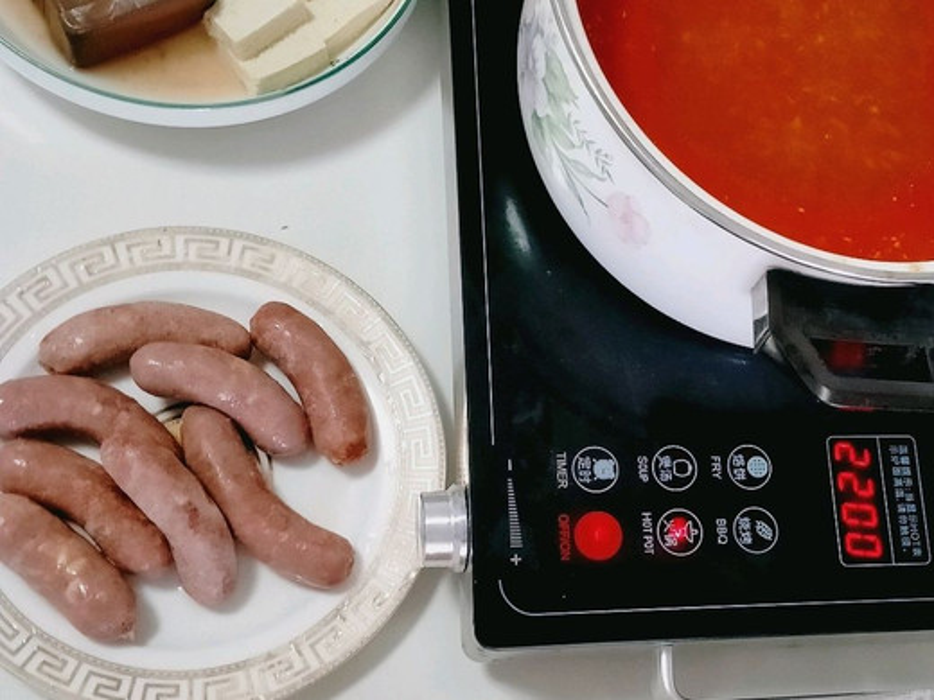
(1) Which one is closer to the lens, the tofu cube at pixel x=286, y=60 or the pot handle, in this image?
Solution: the pot handle
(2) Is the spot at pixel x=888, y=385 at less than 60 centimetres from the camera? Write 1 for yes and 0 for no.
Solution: 0
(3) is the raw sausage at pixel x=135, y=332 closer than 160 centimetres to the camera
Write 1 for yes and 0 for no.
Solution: 1
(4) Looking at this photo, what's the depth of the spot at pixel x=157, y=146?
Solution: 88.1 centimetres
